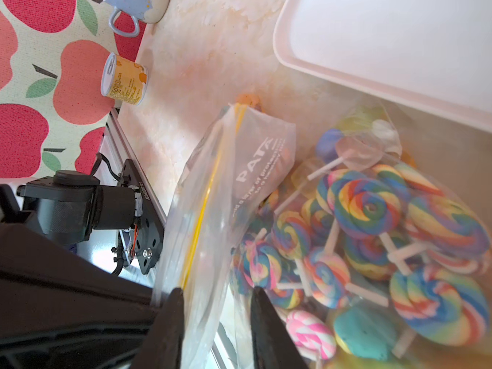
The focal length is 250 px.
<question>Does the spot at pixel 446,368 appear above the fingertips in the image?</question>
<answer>no</answer>
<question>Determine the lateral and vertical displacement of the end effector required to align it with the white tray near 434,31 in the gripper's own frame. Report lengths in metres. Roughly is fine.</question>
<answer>right by 0.12 and up by 0.09</answer>
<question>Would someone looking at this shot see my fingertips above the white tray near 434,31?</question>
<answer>no</answer>
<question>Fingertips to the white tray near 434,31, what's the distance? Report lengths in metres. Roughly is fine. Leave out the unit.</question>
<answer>0.18</answer>
